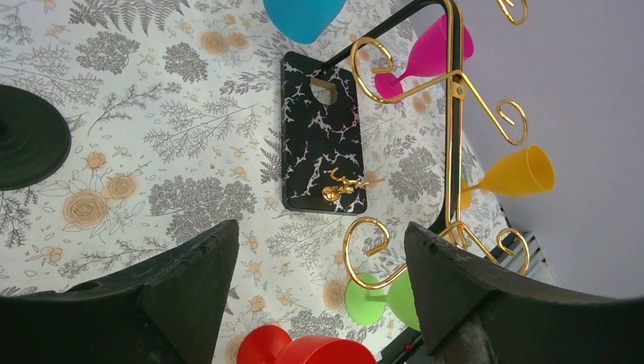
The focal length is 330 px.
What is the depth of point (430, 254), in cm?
11.1
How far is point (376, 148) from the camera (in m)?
0.597
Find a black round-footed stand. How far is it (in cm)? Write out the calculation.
Position in the image: (34, 129)
Opposite edges: (35, 95), (35, 183)
Span in the image = 183 - 95 = 88 px
True span: about 9.4 cm
Depth = focal length * true span / span in the image = 330 * 9.4 / 88 = 35.2 cm
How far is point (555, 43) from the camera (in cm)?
64.0
